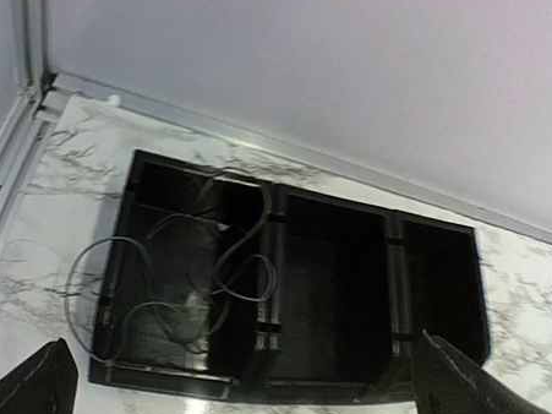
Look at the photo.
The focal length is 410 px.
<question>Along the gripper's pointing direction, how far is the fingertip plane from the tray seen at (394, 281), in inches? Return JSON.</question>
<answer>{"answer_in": 7.7}</answer>
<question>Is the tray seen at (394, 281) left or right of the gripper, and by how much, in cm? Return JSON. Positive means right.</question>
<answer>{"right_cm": 13.4}</answer>
